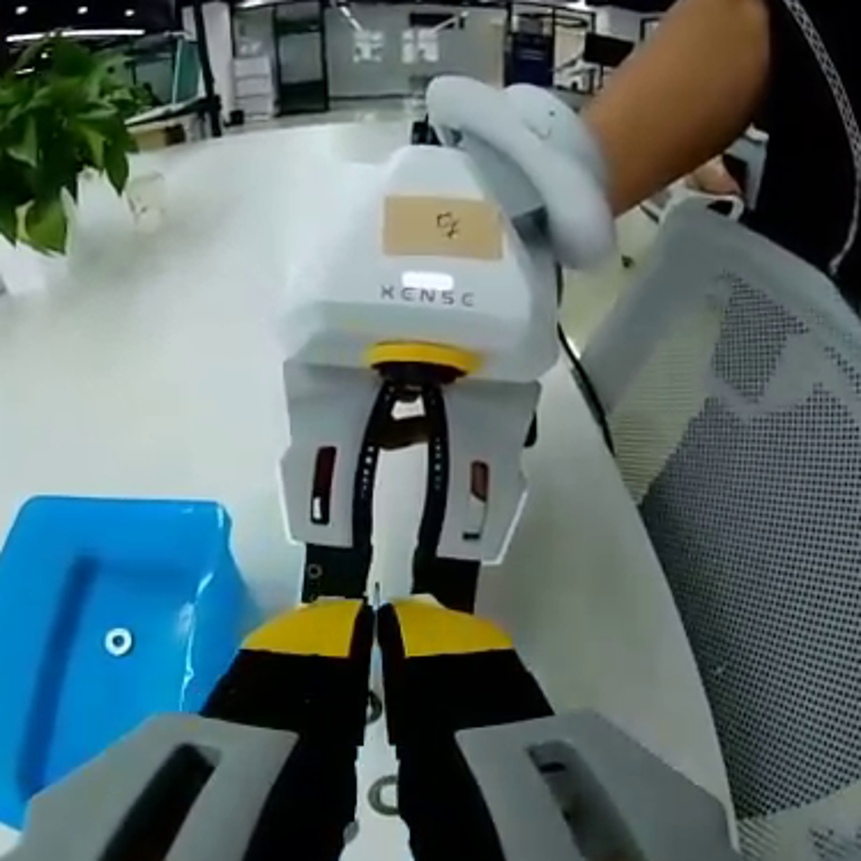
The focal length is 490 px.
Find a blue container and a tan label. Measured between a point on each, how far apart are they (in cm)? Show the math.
Blue container: at (116, 608), depth ≈ 21.0 cm
Tan label: at (422, 224), depth ≈ 9.8 cm
Difference in the image plane ≈ 21.0 cm
Depth difference = 21.0 − 9.8 = 11.2 cm
Distance = √(difference in the image plane² + depth difference²) = √(21.0² + 11.2²) = 23.8 cm
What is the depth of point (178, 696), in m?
0.175
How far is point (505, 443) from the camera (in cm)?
15.5
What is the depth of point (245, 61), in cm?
525.6
